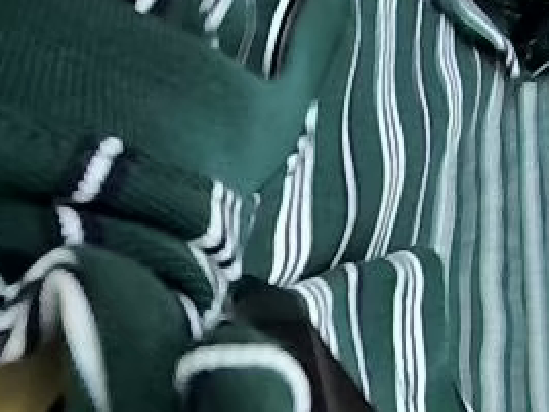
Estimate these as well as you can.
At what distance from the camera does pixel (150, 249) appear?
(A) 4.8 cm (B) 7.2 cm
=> B
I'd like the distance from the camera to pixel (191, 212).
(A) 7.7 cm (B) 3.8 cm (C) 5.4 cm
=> A
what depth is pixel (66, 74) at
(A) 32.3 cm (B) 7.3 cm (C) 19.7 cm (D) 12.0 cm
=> B
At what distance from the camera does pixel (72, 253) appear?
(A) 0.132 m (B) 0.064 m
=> B
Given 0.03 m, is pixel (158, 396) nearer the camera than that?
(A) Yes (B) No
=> B
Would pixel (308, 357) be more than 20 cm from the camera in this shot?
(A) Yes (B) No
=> B
